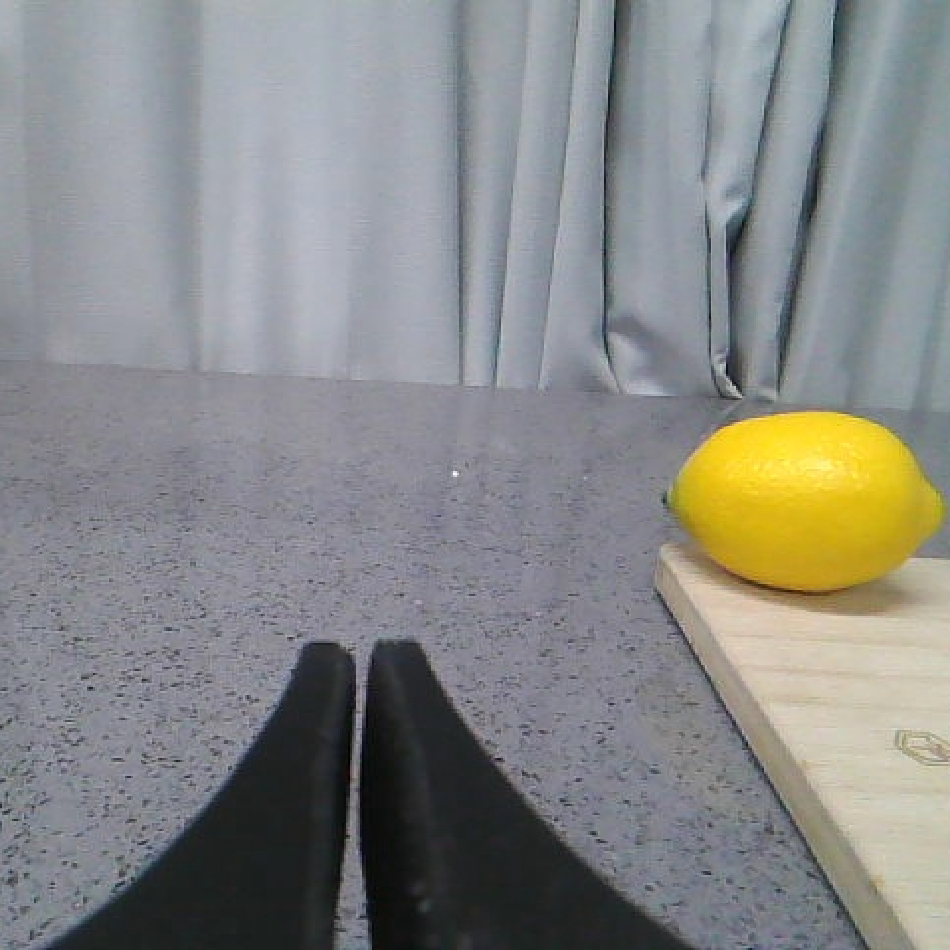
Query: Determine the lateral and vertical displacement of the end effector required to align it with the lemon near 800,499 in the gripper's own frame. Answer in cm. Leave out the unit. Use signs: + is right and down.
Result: (15.5, 6.8)
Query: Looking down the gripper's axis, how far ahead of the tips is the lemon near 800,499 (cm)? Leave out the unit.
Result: 21.1
